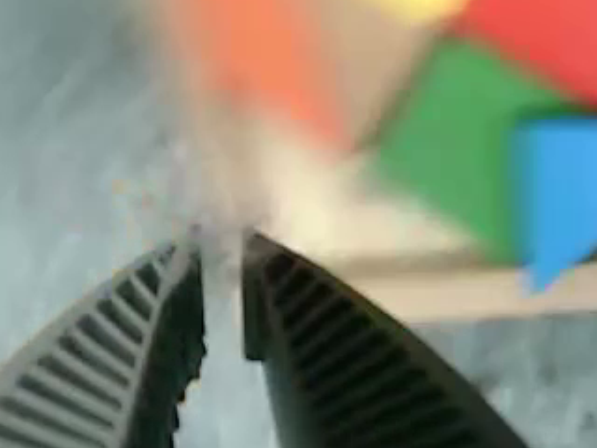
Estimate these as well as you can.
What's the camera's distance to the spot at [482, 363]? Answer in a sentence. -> I'd estimate 20.0cm.
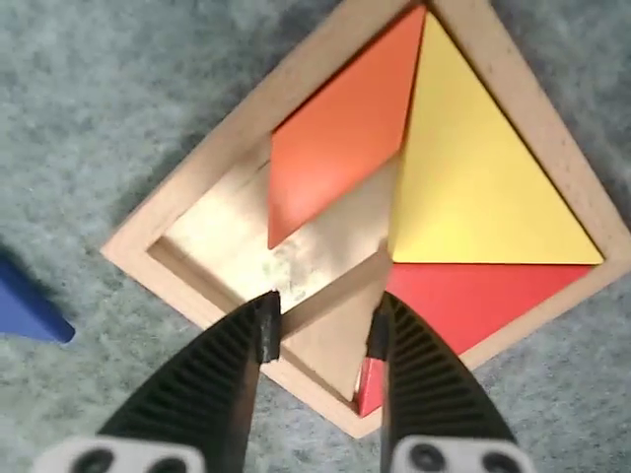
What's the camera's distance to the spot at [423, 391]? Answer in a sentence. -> I'd estimate 9.1cm.
